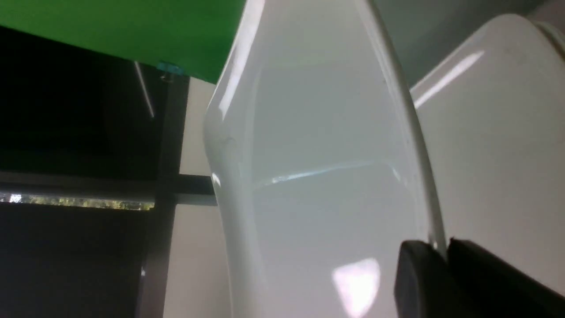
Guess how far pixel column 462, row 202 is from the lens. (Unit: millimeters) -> approximately 327 millimeters
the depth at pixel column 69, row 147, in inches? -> approximately 38.4 inches
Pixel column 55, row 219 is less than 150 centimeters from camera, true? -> yes
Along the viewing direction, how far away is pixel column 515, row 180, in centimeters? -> approximately 28.4 centimeters
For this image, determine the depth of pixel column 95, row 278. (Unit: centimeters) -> approximately 110.4 centimeters
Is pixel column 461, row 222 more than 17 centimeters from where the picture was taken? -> yes
